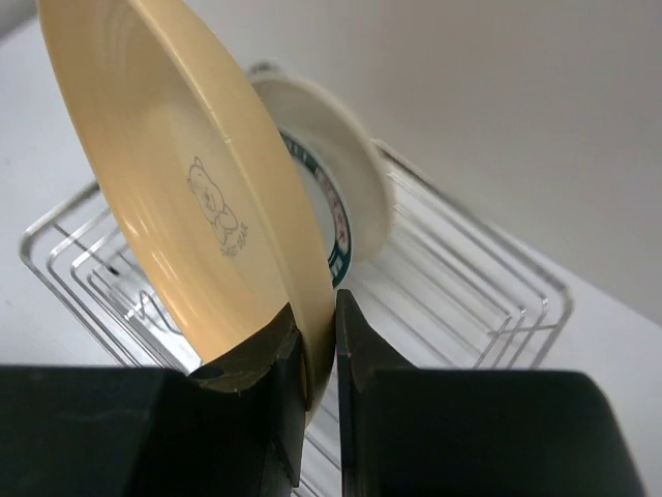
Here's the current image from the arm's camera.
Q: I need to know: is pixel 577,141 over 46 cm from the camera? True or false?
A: false
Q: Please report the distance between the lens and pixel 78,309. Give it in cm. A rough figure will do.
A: roughly 44 cm
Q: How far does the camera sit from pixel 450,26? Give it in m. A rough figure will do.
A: roughly 0.33 m
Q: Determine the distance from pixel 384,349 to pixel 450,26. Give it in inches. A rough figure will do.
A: roughly 13 in
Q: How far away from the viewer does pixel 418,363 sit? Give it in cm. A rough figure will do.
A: roughly 45 cm
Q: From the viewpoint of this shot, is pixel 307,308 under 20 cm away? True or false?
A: true
